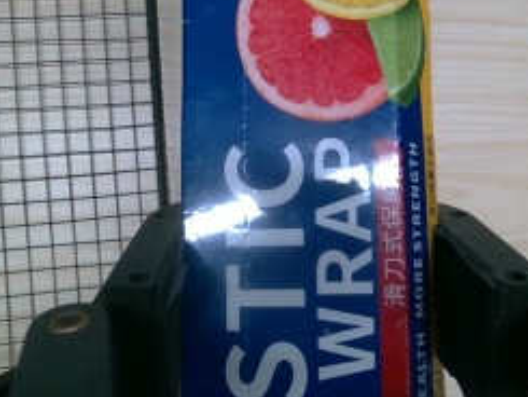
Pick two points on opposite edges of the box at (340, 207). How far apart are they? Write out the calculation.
Actual size ≈ 4.5 cm
Endpoints: (184, 207), (434, 207)
Apparent size = 434 − 184 = 250 px
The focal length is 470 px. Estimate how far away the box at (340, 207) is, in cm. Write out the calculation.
Distance from the camera = focal length × actual size ÷ apparent size = 470 × 4.5 ÷ 250 = 8.5 cm
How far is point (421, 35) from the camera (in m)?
0.09
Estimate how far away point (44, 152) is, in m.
0.27
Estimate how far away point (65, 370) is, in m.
0.06
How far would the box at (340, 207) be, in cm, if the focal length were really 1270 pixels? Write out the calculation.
Distance from the camera = focal length × actual size ÷ apparent size = 1270 × 4.5 ÷ 250 = 22.9 cm
